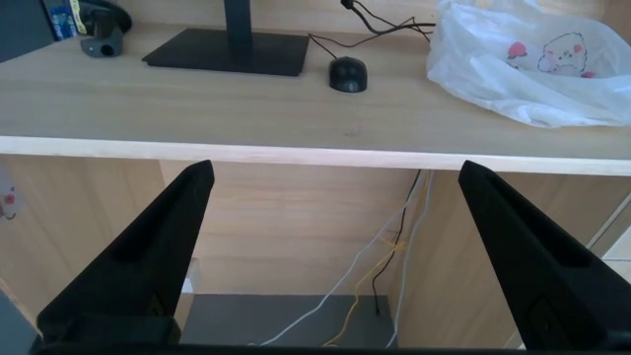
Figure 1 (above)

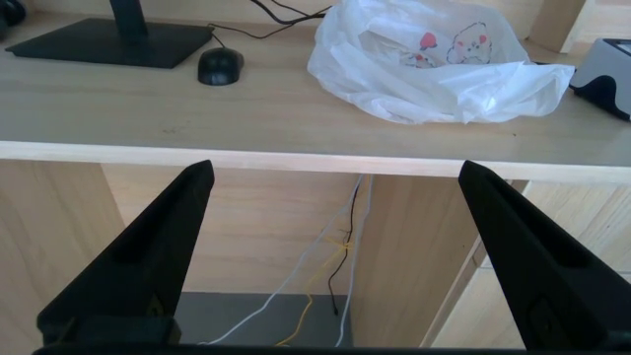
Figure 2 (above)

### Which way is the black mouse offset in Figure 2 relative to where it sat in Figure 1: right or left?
left

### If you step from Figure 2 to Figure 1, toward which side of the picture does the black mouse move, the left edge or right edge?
right edge

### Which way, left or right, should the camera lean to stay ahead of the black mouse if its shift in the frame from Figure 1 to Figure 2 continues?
left

